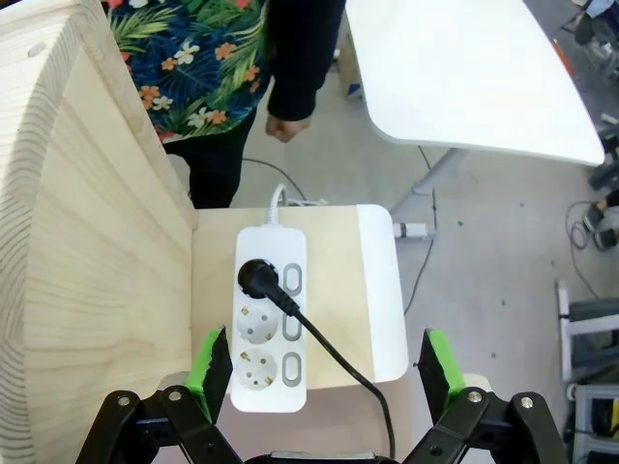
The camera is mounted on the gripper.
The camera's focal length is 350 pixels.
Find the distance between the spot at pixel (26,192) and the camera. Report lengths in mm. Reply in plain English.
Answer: That's 84 millimetres.
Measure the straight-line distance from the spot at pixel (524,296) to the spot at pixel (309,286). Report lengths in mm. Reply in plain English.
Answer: ~1509 millimetres
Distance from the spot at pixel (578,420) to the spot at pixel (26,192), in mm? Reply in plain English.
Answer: approx 2000 millimetres
